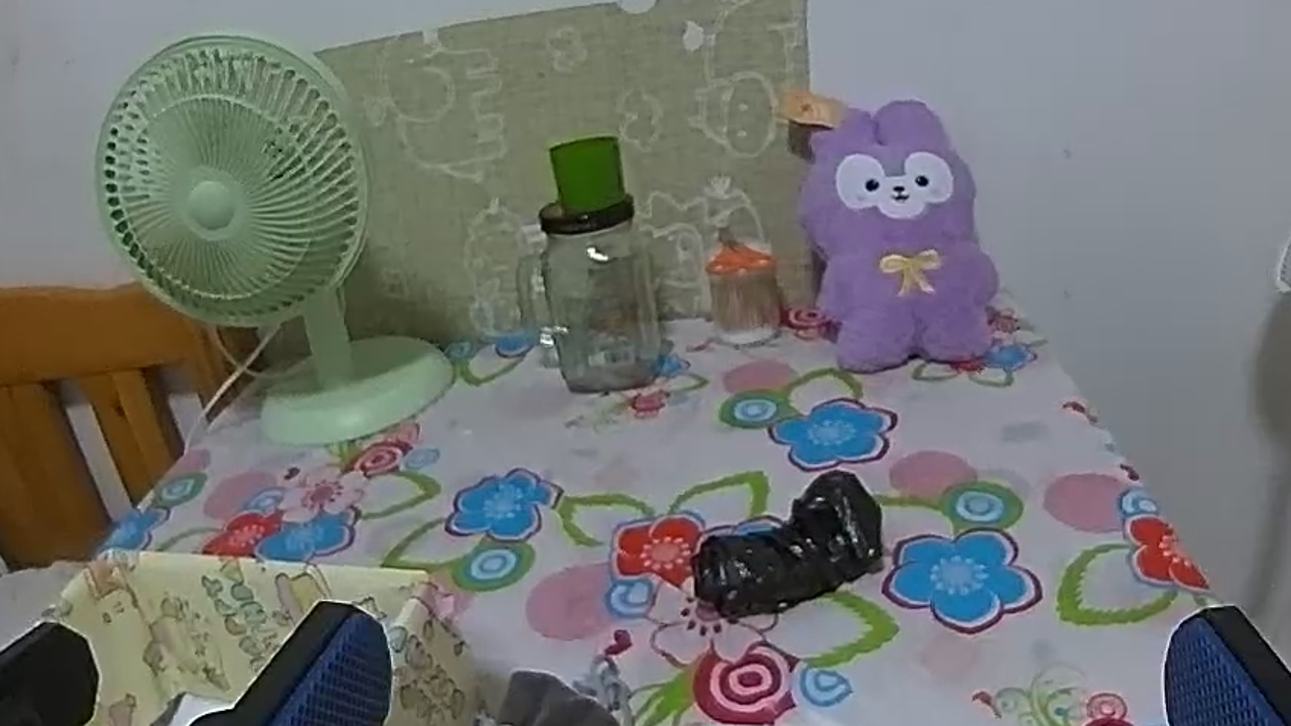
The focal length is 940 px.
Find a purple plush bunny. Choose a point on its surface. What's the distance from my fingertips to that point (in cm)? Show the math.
Where the fingertips would meet: pixel (781, 604), depth ≈ 12.9 cm
Purple plush bunny: pixel (888, 200), depth ≈ 68.8 cm
Forward = object depth − fingertip depth = 68.8 − 12.9 = 55.9 cm
Right of the fingertips ≈ 8.4 cm
Down from the fingertips ≈ -14.5 cm
Distance = √(forward² + right² + down²) = √(55.9² + 8.4² + (-14.5)²) = 58.4 cm
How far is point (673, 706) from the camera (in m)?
0.40
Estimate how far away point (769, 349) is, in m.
0.74
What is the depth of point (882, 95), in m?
0.76
